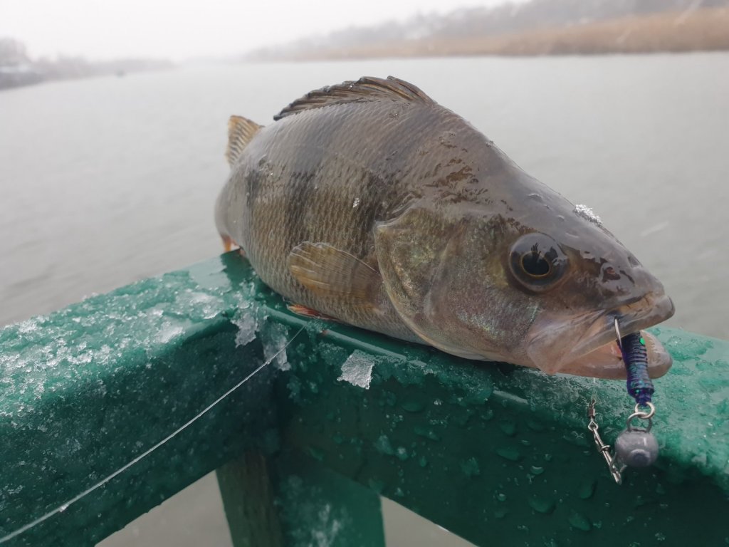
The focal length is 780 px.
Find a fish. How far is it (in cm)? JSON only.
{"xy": [430, 233], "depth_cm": 25.4}
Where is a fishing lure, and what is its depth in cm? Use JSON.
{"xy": [644, 410], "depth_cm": 21.0}
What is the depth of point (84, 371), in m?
0.264
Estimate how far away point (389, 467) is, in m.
0.278
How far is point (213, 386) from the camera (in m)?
0.298
